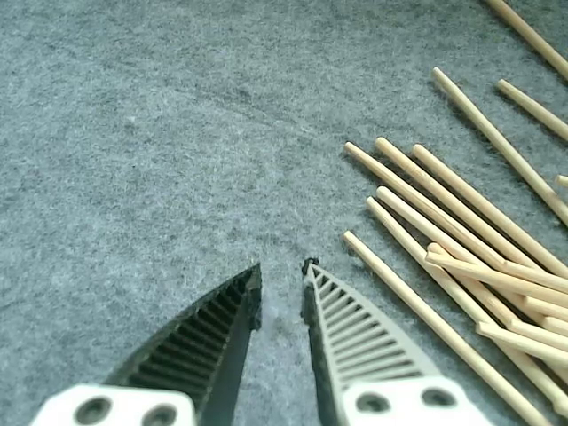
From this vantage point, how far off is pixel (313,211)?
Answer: approx. 17.9 cm
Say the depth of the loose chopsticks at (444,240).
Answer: approx. 16.5 cm
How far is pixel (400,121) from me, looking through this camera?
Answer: approx. 19.7 cm
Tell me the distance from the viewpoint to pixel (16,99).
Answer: approx. 21.7 cm
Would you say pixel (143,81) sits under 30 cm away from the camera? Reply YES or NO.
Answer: YES
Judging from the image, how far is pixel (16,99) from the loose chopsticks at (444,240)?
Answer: approx. 22.8 cm
